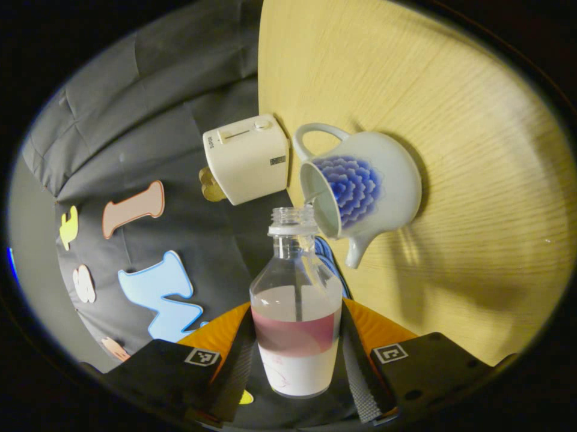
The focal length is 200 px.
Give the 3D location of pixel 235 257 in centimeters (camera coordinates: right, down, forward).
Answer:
(-14.8, 13.2, 50.8)

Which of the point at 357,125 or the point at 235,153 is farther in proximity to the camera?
the point at 235,153

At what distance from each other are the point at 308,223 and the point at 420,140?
111 millimetres

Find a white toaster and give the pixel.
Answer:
[248,156]

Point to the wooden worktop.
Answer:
[478, 179]

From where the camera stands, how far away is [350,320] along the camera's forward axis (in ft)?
0.325

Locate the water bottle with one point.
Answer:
[296,312]

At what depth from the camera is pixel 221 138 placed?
30.5cm

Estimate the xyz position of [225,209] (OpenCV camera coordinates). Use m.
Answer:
(-0.188, -0.024, 0.548)

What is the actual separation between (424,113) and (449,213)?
87 millimetres

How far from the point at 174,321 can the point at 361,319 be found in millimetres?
592

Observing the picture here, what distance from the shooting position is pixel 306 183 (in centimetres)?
17.8

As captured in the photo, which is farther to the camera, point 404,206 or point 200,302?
point 200,302

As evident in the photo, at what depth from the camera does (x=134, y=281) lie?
17.53 inches

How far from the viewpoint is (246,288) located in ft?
1.597

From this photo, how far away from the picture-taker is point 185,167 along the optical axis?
520 millimetres

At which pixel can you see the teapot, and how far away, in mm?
(366, 189), 123 mm

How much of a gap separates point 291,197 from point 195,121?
384 millimetres

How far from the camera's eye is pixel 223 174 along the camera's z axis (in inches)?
13.37

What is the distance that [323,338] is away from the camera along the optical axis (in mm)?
94

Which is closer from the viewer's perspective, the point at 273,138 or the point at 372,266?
the point at 372,266
